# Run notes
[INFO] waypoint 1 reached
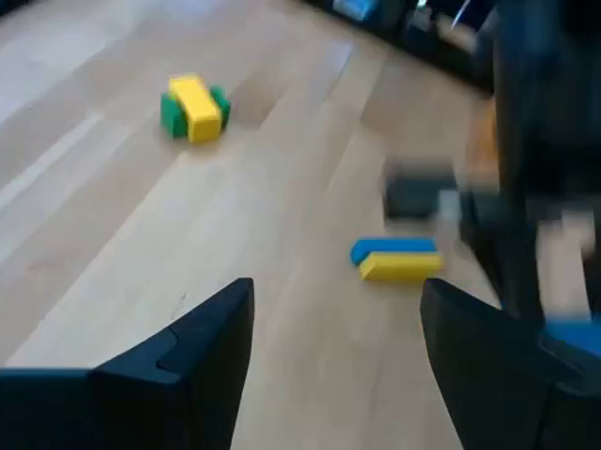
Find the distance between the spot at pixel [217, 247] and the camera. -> 34.0 cm
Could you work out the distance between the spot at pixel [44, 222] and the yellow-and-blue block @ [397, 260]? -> 29.0 cm
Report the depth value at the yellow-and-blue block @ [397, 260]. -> 35.7 cm
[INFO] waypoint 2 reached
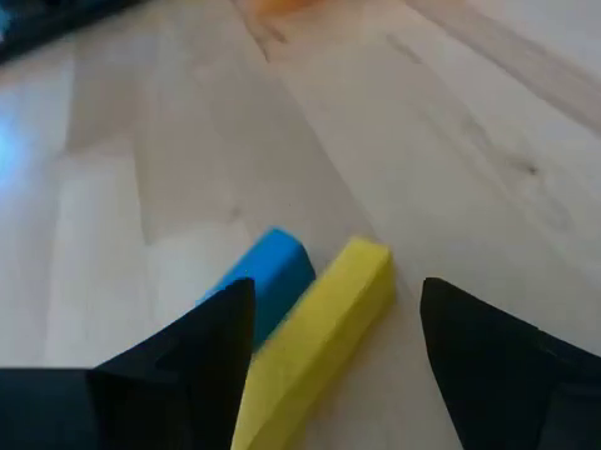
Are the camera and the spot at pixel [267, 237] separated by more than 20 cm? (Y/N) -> N
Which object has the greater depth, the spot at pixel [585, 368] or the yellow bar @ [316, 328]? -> the yellow bar @ [316, 328]
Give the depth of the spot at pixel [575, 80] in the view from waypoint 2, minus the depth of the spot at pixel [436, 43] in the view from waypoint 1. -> -43.7 cm
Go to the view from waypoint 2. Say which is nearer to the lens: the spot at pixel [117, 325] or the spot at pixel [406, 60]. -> the spot at pixel [117, 325]
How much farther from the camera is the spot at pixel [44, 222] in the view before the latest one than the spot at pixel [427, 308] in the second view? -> 20.7 cm
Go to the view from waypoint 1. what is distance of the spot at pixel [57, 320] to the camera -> 27.2 cm
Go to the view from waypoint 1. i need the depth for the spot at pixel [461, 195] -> 20.0 cm
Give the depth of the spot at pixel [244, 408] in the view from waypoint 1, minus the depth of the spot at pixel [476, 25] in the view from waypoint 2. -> 5.2 cm
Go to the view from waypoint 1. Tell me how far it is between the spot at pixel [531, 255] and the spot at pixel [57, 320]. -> 29.2 cm
